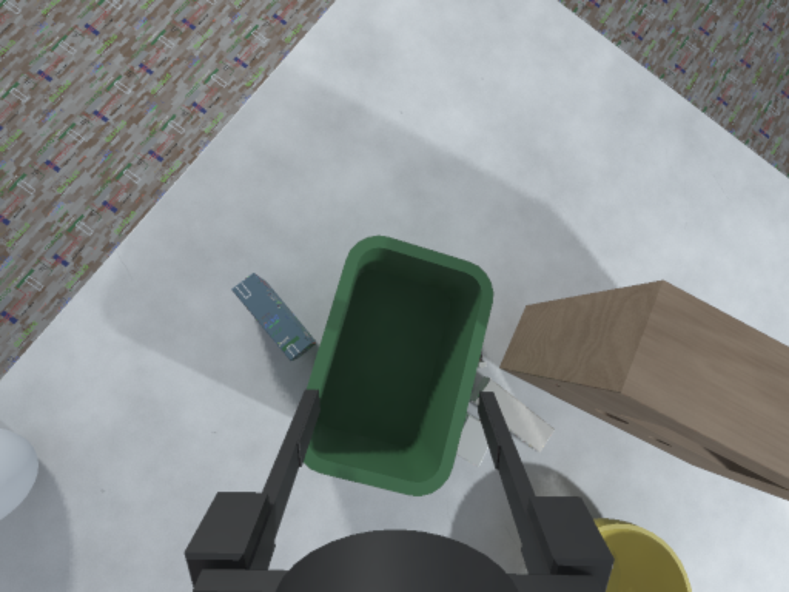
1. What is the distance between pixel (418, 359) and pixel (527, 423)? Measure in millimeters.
91
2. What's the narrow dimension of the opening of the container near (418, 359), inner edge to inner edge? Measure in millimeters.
72
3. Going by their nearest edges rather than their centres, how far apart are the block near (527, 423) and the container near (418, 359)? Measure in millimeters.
25
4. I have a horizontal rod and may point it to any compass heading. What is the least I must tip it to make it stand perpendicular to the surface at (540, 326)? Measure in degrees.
0
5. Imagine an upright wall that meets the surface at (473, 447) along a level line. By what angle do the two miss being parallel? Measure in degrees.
90
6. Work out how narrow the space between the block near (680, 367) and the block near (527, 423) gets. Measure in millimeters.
12
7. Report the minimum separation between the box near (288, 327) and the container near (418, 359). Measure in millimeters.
7
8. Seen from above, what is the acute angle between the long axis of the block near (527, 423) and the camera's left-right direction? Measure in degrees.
38
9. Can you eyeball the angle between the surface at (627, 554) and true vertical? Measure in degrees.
46
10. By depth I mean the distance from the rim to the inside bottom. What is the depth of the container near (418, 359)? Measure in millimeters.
69
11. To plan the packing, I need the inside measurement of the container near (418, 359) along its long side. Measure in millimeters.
116
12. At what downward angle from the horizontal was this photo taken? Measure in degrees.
81
